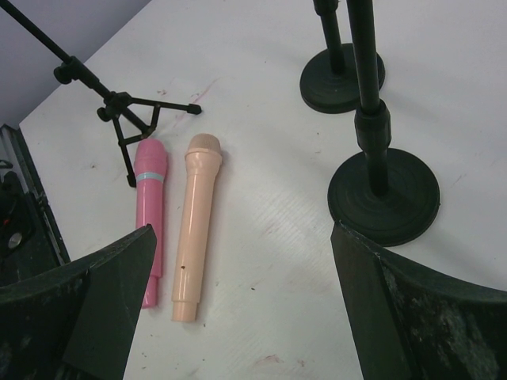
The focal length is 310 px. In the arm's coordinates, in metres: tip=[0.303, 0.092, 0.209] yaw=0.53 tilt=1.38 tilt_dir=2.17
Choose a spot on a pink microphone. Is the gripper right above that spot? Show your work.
Pink microphone: pixel (150, 164)
Where the gripper would land: (319, 299)
Gap right in the image: about -0.208 m
Gap up in the image: about 0.188 m
Image right, in the arm's axes = (cos(yaw), sin(yaw)) = (cos(0.53), sin(0.53)) = (0.863, 0.506)
Image up, in the arm's axes = (-sin(yaw), cos(yaw)) = (-0.506, 0.863)
Move = gap right * image right + gap up * image up = -0.208 * (0.863, 0.506) + 0.188 * (-0.506, 0.863) = (-0.275, 0.057) m
Target = tip + move = (0.303, 0.092) + (-0.275, 0.057) = (0.028, 0.149) m
Distance to move = sqrt((-0.275)^2 + 0.057^2) = 0.281 m
Lined up (within 0.02 m)? 0.281 >= 0.02, so no
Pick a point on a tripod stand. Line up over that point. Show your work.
Tripod stand: pixel (73, 69)
Where the gripper would land: (319, 299)
Gap right in the image: about -0.252 m
Gap up in the image: about 0.270 m
Image right, in the arm's axes = (cos(yaw), sin(yaw)) = (cos(0.53), sin(0.53)) = (0.863, 0.506)
Image up, in the arm's axes = (-sin(yaw), cos(yaw)) = (-0.506, 0.863)
Move = gap right * image right + gap up * image up = -0.252 * (0.863, 0.506) + 0.270 * (-0.506, 0.863) = (-0.354, 0.105) m
Target = tip + move = (0.303, 0.092) + (-0.354, 0.105) = (-0.051, 0.197) m
Distance to move = sqrt((-0.354)^2 + 0.105^2) = 0.369 m
Lined up before the move (within 0.02 m)? 0.369 >= 0.02, so no
